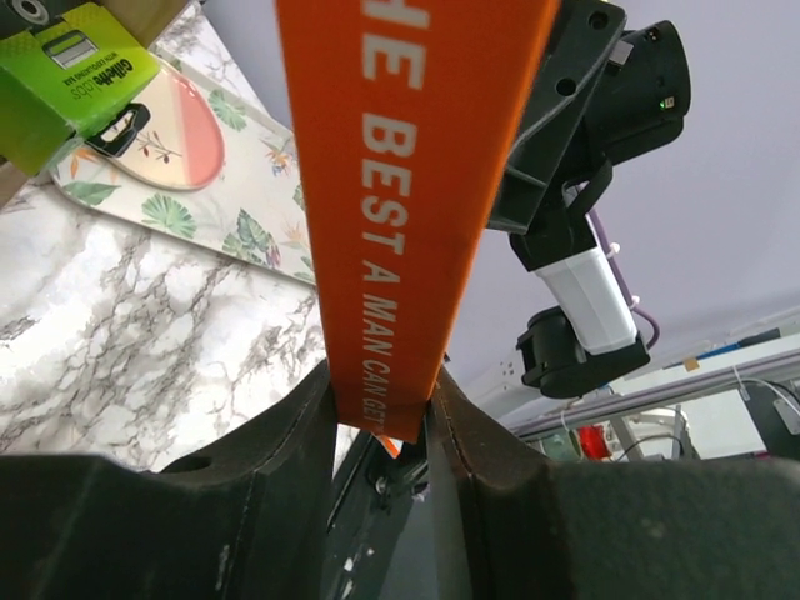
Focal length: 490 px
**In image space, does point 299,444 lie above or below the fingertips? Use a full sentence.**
In the picture, point 299,444 is below the fingertips.

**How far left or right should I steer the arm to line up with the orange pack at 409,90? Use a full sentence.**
The side-to-side move that centers the gripper on the orange pack at 409,90 is 7 mm right.

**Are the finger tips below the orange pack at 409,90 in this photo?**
Yes.

